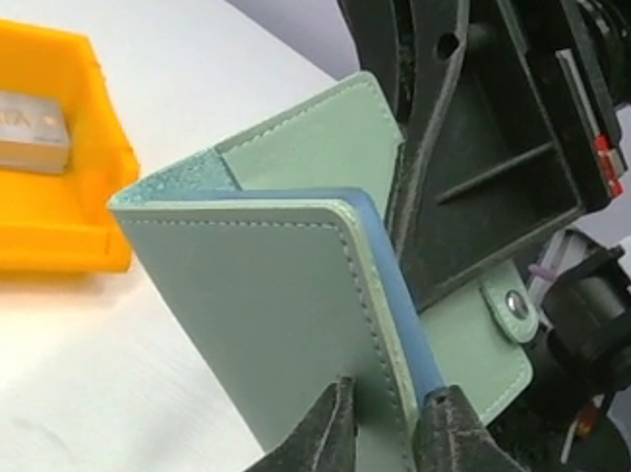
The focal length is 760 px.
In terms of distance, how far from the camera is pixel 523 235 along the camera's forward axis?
8.79 inches

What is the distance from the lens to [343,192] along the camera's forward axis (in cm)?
13.7

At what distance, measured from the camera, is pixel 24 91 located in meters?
0.59

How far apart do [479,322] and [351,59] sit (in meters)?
0.71

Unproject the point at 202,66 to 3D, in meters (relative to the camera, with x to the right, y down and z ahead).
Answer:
(-0.106, -0.162, 0.778)

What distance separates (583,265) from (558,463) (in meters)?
0.16

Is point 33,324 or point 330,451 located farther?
point 33,324

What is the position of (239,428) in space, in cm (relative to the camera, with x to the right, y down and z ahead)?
(-4.7, 12.2, 48.1)

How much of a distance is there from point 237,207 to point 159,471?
1.099ft

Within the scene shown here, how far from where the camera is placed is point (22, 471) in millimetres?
411

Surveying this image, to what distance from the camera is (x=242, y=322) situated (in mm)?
163

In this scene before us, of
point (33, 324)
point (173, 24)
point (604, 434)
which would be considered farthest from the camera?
point (173, 24)

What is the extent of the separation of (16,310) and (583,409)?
0.44m

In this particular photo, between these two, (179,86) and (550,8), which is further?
(179,86)

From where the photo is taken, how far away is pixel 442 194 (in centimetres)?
21.1

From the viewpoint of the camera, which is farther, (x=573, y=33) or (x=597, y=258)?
(x=597, y=258)

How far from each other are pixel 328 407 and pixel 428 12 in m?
0.14

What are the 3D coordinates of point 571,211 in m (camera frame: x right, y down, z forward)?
(0.079, -0.008, 0.227)

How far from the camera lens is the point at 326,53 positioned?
899 millimetres

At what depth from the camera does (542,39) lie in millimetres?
239

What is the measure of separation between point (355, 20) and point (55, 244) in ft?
0.97

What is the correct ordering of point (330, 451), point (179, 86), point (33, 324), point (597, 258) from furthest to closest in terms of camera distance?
point (179, 86) → point (597, 258) → point (33, 324) → point (330, 451)

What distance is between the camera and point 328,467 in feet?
0.32
